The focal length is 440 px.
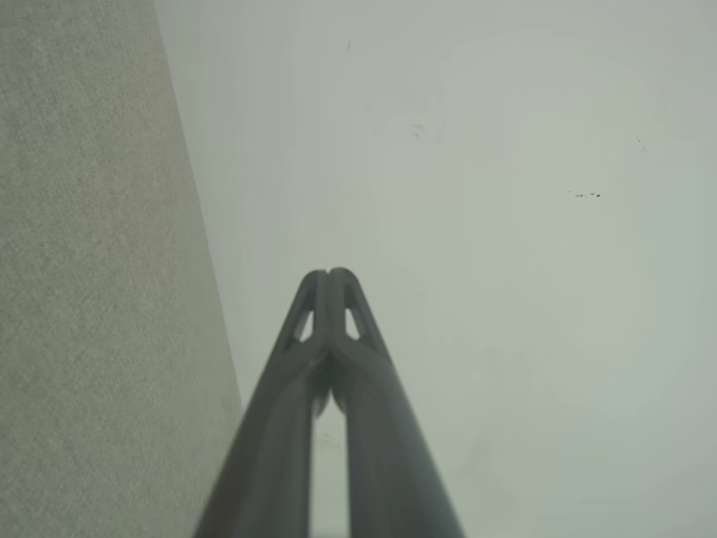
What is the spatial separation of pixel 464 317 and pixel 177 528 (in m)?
0.537

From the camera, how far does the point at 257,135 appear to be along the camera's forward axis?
56.1cm

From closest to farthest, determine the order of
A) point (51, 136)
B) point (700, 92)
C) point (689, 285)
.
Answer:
point (51, 136) < point (700, 92) < point (689, 285)

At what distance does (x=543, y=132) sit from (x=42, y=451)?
59.9 centimetres

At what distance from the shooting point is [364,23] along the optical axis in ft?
1.607

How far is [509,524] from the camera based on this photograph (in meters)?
0.989

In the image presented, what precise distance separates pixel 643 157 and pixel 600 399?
0.458m

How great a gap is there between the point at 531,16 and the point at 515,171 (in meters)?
0.192

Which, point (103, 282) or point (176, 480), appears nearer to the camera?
point (103, 282)

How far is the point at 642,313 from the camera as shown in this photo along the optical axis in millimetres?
709

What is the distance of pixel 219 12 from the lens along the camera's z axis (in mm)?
478

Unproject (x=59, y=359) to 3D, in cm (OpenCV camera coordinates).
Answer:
(-14.0, 4.3, 19.9)

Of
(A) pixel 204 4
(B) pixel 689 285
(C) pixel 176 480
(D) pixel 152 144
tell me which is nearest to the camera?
(D) pixel 152 144

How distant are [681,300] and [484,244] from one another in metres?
0.332

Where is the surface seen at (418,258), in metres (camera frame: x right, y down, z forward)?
(0.093, -0.017, 0.678)

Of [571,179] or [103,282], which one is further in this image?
[571,179]

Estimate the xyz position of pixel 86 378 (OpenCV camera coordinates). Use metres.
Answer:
(-0.139, 0.056, 0.219)

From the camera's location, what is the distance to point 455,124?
56.1 centimetres

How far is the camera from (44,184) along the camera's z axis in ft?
0.613

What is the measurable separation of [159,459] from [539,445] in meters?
0.796

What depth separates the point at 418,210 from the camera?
63.0 centimetres

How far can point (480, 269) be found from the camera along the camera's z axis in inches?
27.31

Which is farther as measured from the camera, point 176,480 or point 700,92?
point 700,92
